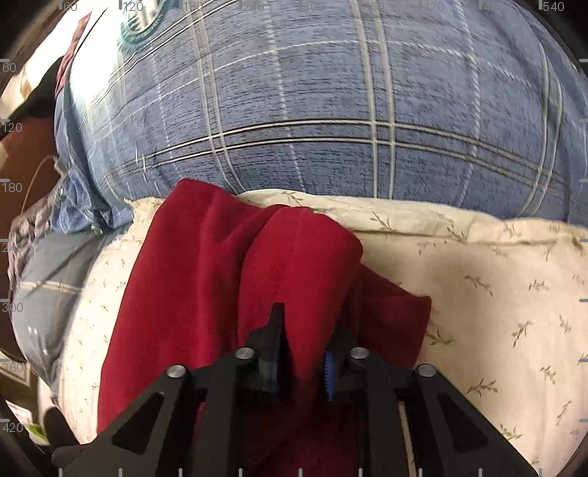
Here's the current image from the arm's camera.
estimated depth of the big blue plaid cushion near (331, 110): 0.136 m
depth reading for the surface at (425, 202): 0.153 m
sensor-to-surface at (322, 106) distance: 0.137 m
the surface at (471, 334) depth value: 0.095 m
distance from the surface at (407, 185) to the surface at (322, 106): 0.086 m
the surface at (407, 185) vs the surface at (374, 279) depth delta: 0.021 m
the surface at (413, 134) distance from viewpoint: 0.125 m
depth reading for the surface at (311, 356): 0.081 m
